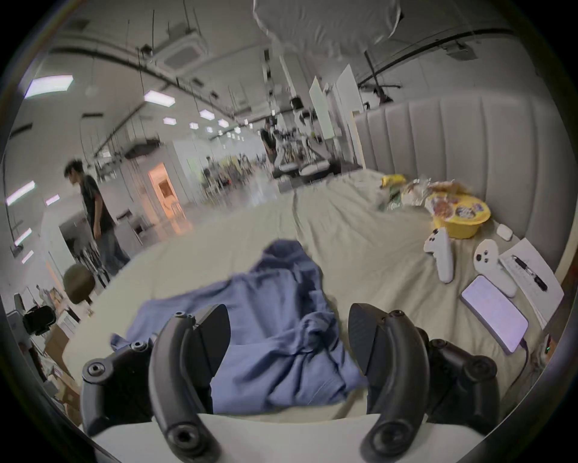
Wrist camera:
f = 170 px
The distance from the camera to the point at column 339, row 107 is 2.80 m.
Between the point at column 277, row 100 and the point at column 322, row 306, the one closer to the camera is the point at column 322, row 306.
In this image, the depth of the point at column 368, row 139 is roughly 0.78 m.
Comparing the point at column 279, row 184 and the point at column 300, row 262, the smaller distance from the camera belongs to the point at column 300, row 262.
